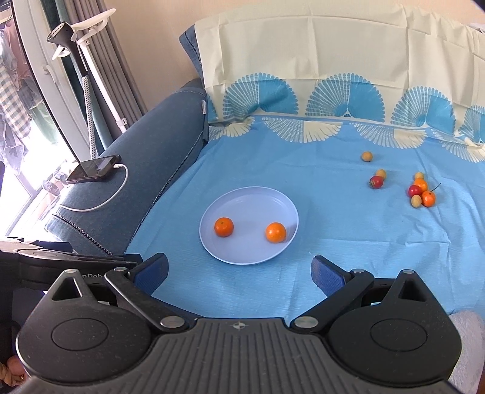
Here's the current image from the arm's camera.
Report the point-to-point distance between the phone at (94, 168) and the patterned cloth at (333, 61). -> Close to 72.8 cm.
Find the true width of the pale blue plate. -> 19.8 cm wide.
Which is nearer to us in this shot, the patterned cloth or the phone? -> the phone
